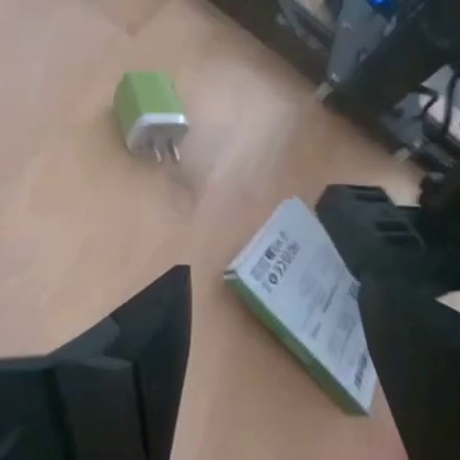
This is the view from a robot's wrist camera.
(1) whats the distance to the green charger from the gripper fingers
Solution: About 15.9 cm
